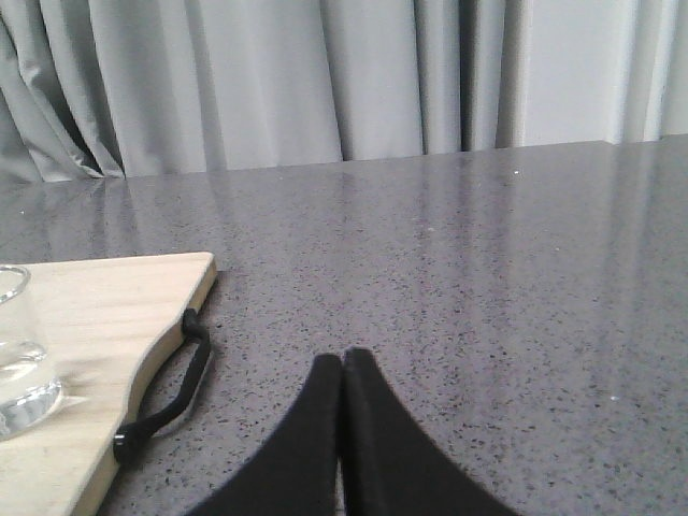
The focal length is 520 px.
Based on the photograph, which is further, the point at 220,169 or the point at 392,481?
the point at 220,169

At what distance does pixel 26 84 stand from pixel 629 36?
0.744m

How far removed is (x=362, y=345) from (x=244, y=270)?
0.474 ft

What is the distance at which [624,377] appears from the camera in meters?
0.259

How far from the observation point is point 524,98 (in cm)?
70.0

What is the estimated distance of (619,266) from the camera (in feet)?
1.216

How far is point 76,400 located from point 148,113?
0.531 m

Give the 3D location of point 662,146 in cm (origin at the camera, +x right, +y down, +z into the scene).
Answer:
(39.5, -12.6, 66.7)

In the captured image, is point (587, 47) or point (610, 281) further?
point (587, 47)

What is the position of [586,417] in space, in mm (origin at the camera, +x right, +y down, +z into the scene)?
(106, 76, 236)

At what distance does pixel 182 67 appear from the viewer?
0.686 meters

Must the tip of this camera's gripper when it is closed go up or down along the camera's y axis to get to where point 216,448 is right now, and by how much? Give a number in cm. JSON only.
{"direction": "down", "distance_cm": 5.7}

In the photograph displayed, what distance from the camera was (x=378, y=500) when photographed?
0.064 metres

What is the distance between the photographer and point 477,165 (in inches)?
25.64

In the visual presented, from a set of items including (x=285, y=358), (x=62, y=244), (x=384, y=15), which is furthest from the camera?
(x=384, y=15)

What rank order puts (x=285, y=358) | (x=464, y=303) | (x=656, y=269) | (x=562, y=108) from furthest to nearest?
(x=562, y=108) → (x=656, y=269) → (x=464, y=303) → (x=285, y=358)

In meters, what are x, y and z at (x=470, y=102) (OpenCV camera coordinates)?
(0.165, -0.195, 0.714)

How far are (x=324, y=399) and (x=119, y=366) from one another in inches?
8.22

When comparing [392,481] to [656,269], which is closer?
[392,481]

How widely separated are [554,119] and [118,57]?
1.855 ft

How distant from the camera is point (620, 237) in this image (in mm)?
416

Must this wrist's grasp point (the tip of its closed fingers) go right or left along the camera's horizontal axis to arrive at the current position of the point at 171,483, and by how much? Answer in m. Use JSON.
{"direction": "left", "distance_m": 0.073}

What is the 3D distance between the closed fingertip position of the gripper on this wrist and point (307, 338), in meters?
0.196

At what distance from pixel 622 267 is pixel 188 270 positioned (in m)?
0.302

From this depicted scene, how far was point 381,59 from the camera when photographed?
67.2cm

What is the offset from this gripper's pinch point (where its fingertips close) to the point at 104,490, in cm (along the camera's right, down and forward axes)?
(-9.6, 6.4, 9.1)

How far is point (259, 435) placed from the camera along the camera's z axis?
239mm
